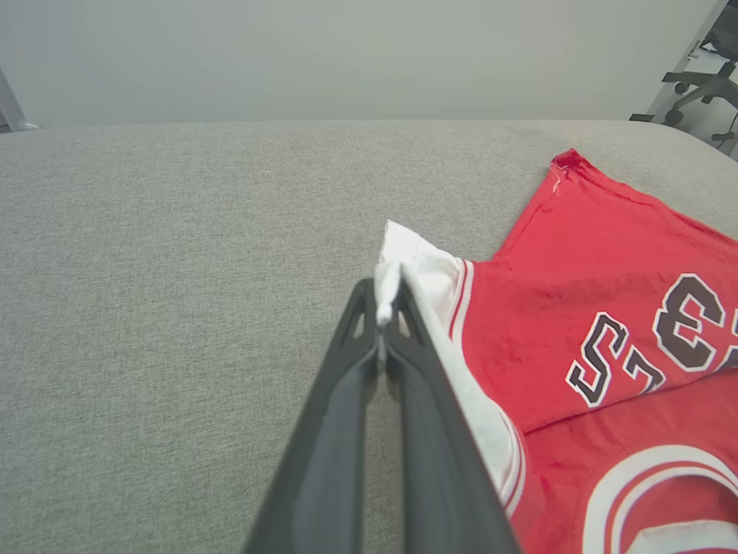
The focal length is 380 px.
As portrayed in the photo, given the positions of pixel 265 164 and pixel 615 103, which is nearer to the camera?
pixel 265 164

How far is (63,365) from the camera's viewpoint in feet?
0.627

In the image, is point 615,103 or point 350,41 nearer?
point 350,41

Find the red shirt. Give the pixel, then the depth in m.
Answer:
(591, 230), 0.313 m

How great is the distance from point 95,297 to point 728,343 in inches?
15.76

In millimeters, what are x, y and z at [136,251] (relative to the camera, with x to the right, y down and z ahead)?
(-154, -17, 245)

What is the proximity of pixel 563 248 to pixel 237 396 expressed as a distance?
0.838ft

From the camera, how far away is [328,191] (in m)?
0.312

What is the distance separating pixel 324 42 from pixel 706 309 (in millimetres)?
521

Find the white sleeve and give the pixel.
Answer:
(423, 265)

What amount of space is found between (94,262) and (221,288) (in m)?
0.084

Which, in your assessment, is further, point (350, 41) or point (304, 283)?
point (350, 41)

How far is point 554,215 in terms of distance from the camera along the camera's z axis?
0.322 meters

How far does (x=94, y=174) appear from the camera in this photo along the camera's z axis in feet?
0.957

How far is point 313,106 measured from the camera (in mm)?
566

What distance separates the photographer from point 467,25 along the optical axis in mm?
552

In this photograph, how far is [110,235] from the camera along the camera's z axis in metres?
0.251

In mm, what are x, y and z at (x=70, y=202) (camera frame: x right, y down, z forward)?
(-220, -55, 268)

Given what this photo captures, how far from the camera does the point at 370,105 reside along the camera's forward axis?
0.597m
